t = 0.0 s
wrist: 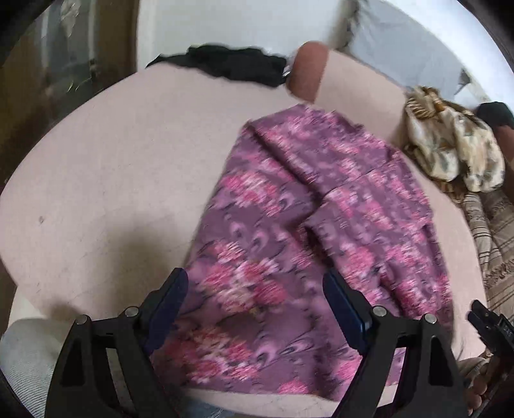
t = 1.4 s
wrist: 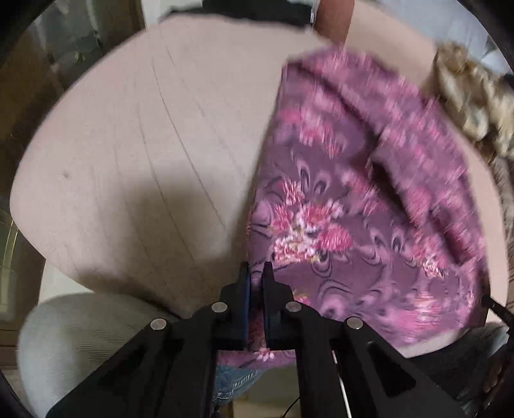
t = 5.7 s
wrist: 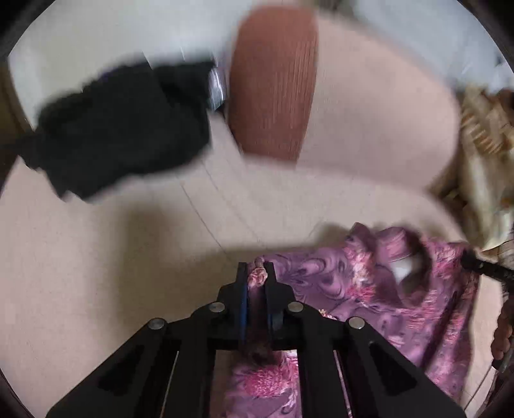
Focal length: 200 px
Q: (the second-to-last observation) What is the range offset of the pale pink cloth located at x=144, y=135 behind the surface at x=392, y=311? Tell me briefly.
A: 1.7 inches farther.
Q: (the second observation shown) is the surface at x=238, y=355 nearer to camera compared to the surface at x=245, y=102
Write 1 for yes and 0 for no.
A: 1
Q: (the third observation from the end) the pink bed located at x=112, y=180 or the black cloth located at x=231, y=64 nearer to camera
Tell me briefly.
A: Should be the pink bed.
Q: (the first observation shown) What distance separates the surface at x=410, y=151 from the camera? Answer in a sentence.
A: The camera is 19.9 inches from the surface at x=410, y=151.
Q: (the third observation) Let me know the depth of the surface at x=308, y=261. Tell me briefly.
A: About 6.0 inches.
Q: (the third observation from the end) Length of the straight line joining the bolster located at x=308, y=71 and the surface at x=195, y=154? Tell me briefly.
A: Around 20.0 inches.
